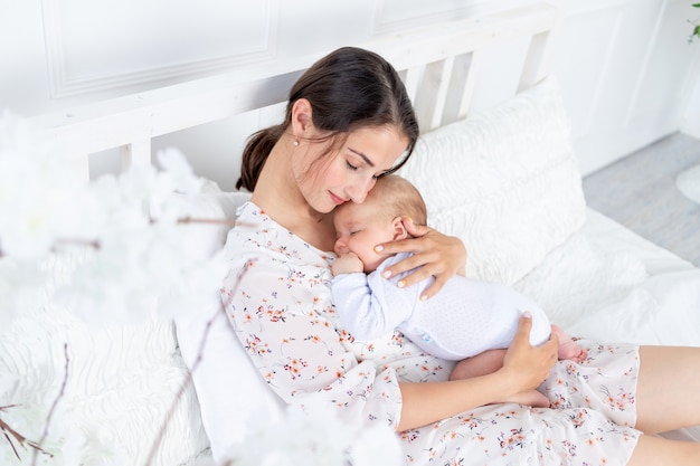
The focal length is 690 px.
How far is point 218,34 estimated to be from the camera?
1.34 metres

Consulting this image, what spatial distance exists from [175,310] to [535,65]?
5.50ft

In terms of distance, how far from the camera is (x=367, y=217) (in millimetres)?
1208

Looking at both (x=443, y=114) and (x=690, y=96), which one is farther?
(x=690, y=96)

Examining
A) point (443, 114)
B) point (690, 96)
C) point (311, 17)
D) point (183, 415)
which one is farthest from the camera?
point (690, 96)

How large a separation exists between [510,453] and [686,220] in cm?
210

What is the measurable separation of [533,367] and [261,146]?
0.62 meters

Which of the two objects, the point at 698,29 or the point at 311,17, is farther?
the point at 698,29

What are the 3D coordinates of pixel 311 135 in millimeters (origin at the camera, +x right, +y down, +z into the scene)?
(-63, -160, 1131)

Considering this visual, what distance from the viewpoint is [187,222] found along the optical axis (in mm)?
346

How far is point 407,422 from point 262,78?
0.61m

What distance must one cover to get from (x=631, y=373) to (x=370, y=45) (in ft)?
2.58

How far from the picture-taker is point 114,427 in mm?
1013

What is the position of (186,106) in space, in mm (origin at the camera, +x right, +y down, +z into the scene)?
(-254, -196, 1071)

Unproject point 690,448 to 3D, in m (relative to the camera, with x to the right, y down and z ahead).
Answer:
(0.56, 0.36, 1.14)

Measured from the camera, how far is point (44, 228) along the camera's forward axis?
11.1 inches

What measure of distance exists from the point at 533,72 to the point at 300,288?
106cm

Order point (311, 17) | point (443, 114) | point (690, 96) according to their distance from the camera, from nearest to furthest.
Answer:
point (311, 17), point (443, 114), point (690, 96)

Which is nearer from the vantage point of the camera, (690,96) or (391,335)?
(391,335)

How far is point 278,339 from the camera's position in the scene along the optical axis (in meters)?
1.05

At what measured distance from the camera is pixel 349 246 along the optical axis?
121 centimetres

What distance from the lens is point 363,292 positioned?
115 cm

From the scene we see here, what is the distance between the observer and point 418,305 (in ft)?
3.97
